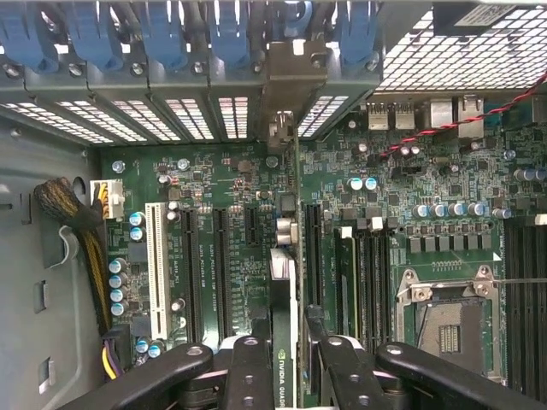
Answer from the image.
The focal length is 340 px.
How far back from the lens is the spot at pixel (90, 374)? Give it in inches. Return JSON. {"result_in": 7.8}
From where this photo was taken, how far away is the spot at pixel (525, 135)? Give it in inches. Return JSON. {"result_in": 9.5}
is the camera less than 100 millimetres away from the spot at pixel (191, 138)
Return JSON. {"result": false}
